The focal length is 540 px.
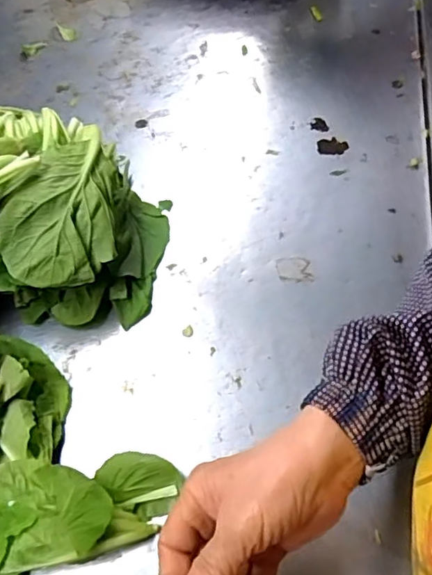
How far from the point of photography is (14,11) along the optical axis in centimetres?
84.0

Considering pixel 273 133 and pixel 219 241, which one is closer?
pixel 219 241

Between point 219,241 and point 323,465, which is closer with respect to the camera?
point 323,465

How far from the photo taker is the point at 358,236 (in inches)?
22.31

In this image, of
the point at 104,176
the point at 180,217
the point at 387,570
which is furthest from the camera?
the point at 180,217

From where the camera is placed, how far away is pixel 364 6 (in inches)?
30.07

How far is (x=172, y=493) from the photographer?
1.479 ft

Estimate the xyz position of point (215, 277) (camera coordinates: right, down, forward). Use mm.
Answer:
(0, -12, 558)

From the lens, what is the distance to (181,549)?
33.0 centimetres

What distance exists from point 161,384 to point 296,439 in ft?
0.701

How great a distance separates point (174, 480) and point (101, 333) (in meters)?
0.162

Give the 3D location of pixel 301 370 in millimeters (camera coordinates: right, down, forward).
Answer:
(81, 77, 501)

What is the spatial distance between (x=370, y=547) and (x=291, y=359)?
0.166m

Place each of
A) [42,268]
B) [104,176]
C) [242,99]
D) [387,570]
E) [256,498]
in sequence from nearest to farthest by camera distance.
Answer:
1. [256,498]
2. [387,570]
3. [42,268]
4. [104,176]
5. [242,99]

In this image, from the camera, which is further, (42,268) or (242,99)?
(242,99)

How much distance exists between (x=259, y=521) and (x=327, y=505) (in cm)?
4.5

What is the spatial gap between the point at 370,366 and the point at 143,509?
0.237 metres

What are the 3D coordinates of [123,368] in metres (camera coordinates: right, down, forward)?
(-0.086, 0.075, 0.515)

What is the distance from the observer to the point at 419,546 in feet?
0.987

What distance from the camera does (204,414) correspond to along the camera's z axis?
1.600ft

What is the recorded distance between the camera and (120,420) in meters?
0.488

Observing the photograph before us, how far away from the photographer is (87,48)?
77.4 centimetres

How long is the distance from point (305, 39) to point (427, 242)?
375 mm
